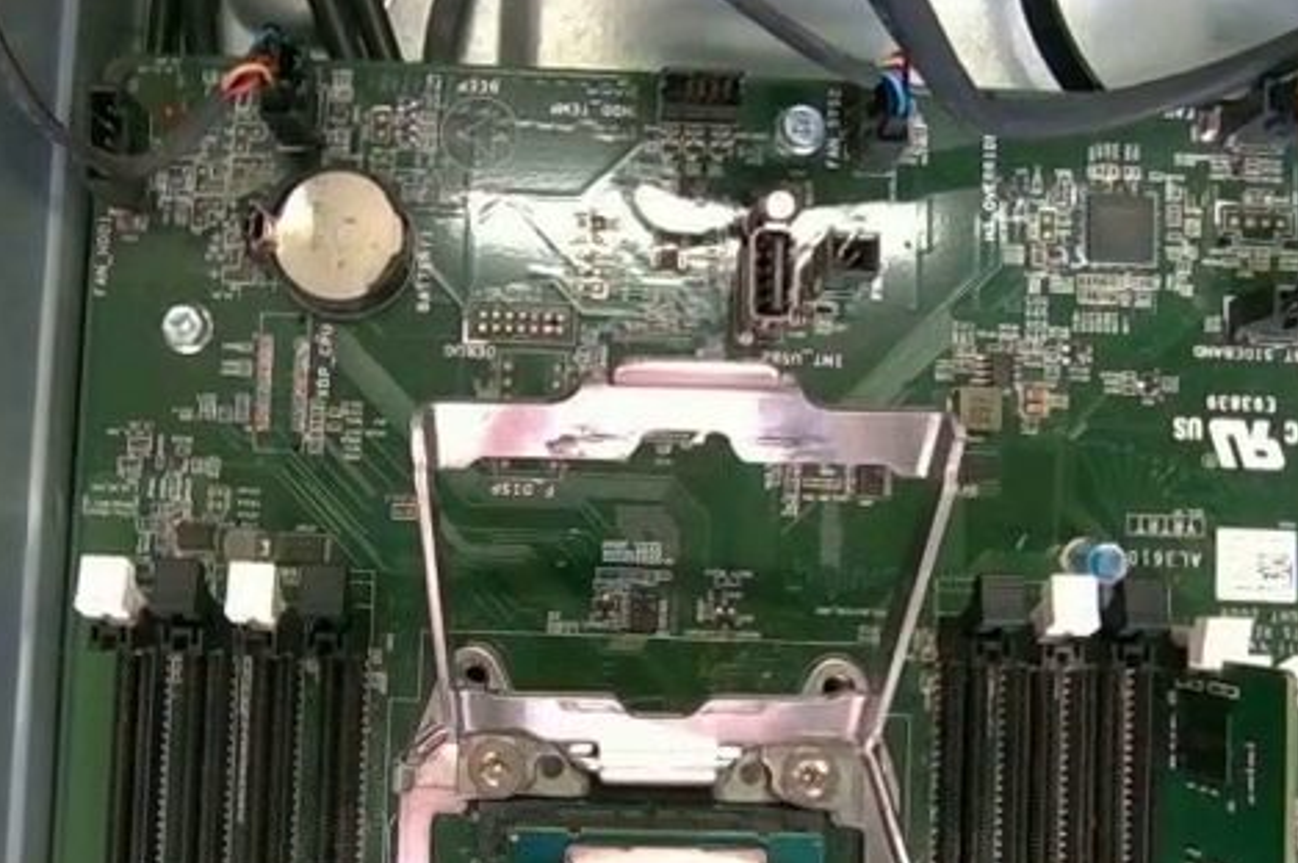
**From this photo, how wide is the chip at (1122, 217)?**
1.1 cm

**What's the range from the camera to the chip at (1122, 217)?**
17.4 cm

